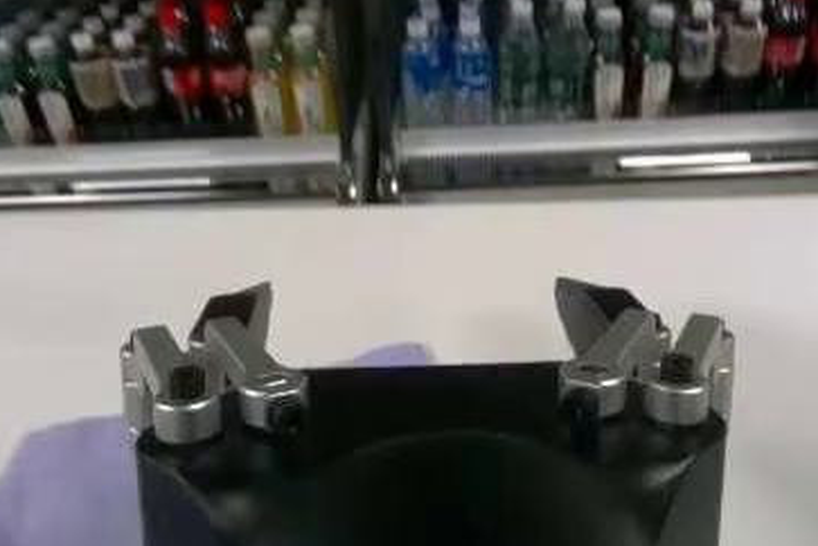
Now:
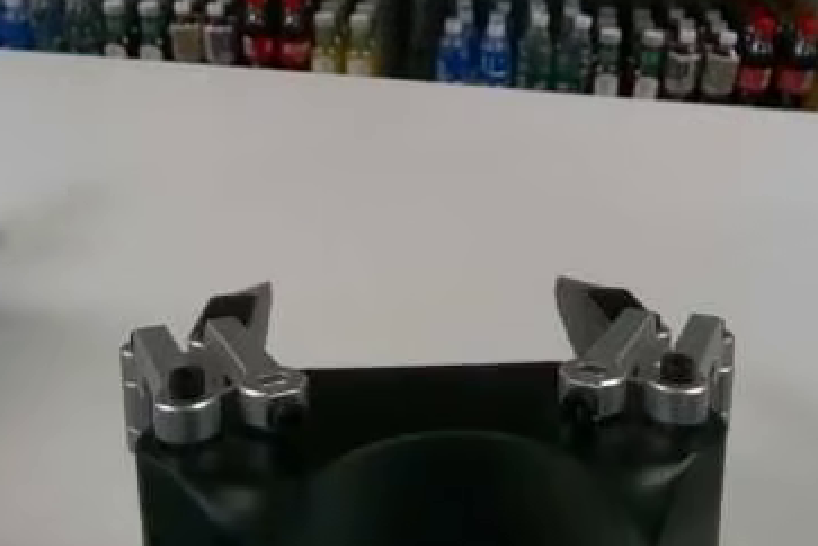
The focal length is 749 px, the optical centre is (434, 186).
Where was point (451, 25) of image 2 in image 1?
[415, 26]
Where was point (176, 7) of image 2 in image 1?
[75, 42]
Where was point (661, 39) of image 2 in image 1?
[671, 16]
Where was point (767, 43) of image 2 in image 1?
[799, 7]
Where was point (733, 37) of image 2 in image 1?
[757, 4]
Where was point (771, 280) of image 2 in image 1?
out of view
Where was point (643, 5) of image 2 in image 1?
out of view
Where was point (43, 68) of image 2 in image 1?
out of view
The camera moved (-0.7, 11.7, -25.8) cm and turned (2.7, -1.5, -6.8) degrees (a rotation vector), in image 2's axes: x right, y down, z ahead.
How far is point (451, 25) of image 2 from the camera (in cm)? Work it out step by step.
In image 1: (415, 26)
Lens distortion: small
Corrected for the turn = (415, 26) rotated by (-2.7, 1.5, 6.8) degrees = (451, 63)
Parallax in y = 63 − 25 = 38 px
Pixels from centre = 63 − 186 = -123 px
Depth = (focal length × move down − pixels from centre × move ahead) / parallax = (749 × 11.7 − (-123) × (-25.8)) / 38 = (8763.3 − 3173.4) / 38 = 5589.9 / 38 = 147.1 cm
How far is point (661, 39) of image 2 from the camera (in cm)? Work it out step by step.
In image 1: (671, 16)
Lens distortion: small
Corrected for the turn = (671, 16) rotated by (-2.7, 1.5, 6.8) degrees = (707, 82)
Parallax in x = 707 − 661 = 46 px
Pixels from centre = 707 − 434 = 273 px
Depth = (focal length × move right − pixels from centre × move ahead) / parallax = (749 × (-0.7) − 273 × (-25.8)) / 46 = (-524.3 − (-7043.4)) / 46 = 6519.1 / 46 = 141.7 cm
